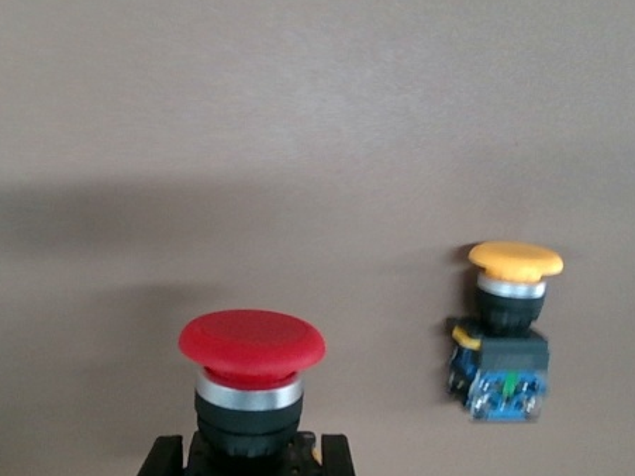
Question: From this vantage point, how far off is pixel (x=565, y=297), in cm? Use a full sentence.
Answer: From the viewpoint of this photo, pixel (x=565, y=297) is 27.2 centimetres away.

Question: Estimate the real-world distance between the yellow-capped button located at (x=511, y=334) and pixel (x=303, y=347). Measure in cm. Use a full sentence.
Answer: The direct distance between the yellow-capped button located at (x=511, y=334) and pixel (x=303, y=347) works out to 13.5 centimetres.

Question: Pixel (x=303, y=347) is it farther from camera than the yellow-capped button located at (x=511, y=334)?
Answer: No.

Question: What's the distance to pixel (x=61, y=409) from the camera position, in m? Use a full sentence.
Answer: Relative to the camera, pixel (x=61, y=409) sits at a depth of 0.239 metres.

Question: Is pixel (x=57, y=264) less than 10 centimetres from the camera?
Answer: No.

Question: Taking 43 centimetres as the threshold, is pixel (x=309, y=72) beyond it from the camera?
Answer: No.

